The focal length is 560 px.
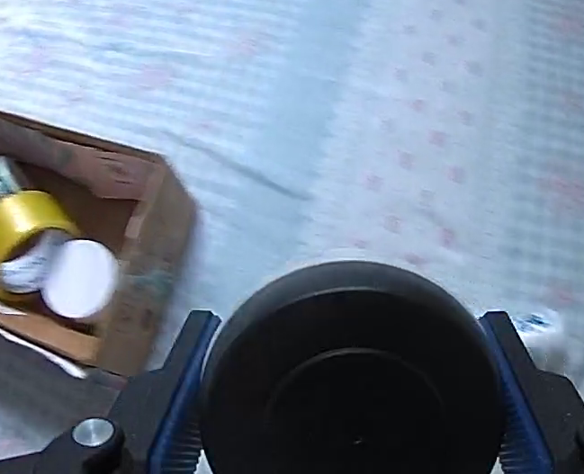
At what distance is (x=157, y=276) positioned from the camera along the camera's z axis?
42.7 centimetres

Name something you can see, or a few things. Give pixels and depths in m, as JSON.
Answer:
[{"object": "black lid", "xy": [351, 421], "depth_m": 0.079}, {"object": "white bottle", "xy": [75, 277], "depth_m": 0.430}, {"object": "open cardboard box", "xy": [156, 237], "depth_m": 0.410}, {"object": "yellow tape roll", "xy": [21, 232], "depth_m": 0.402}]

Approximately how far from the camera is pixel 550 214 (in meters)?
0.44

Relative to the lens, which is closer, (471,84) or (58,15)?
(471,84)

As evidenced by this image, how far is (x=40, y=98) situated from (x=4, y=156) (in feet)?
0.37

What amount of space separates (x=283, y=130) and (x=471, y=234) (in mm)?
193

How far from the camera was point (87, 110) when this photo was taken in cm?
54.0

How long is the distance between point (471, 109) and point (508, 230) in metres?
0.12

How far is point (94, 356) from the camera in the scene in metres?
0.35

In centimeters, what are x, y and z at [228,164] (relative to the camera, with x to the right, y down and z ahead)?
(-5.8, -6.5, 49.5)

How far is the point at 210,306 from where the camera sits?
45.7 cm

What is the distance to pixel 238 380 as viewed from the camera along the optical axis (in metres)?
0.08

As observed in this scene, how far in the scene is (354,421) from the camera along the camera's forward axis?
7.9 centimetres

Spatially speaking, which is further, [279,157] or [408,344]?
[279,157]

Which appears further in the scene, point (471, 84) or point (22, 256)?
point (471, 84)

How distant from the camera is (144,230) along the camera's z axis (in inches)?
15.38

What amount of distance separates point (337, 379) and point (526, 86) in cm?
48.8

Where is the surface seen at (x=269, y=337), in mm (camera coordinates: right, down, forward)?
(-3, 15, 80)
